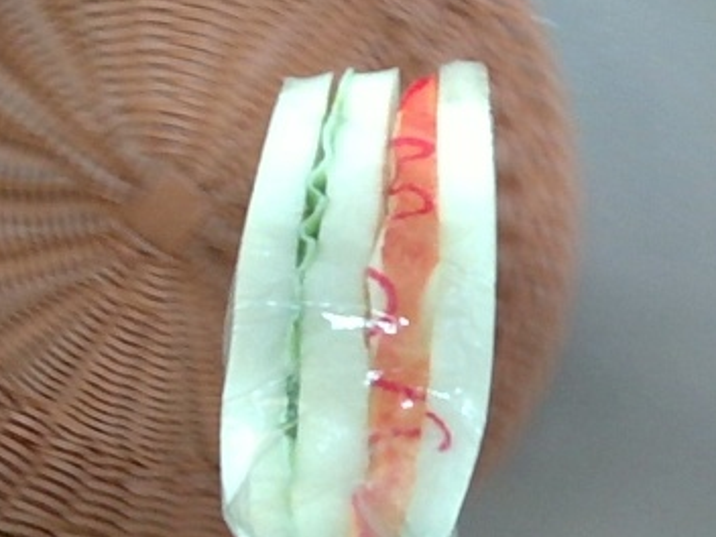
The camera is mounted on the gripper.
Euclidean distance pixel (411, 533) to the wrapped triangular sandwich at (363, 356): 29 millimetres
farthest of the wrapped triangular sandwich at (363, 356) and pixel (212, 129): pixel (212, 129)
pixel (590, 464) to pixel (413, 379) depth separation: 204 millimetres
distance between pixel (389, 377) and pixel (458, 265): 24 millimetres
